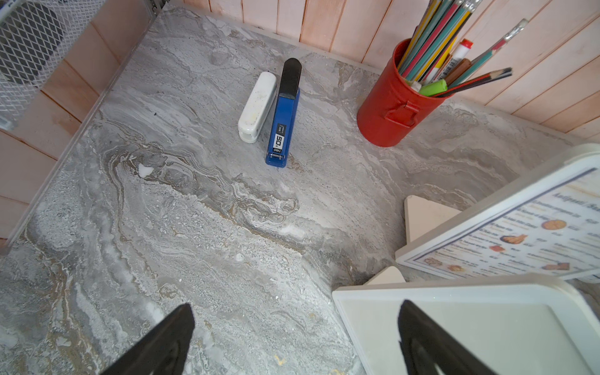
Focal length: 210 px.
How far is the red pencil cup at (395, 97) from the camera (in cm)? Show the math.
Actual size: about 8.0 cm
Edge pixels: (378, 78), (419, 123)
Size in the image = sqrt((419 - 378)^2 + (123 - 78)^2) = 61 px
Distance = focal length * actual size / size in the image = 210 * 8.0 / 61 = 27.5 cm
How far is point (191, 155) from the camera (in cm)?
31.4
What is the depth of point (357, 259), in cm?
30.4
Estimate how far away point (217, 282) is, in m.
0.27
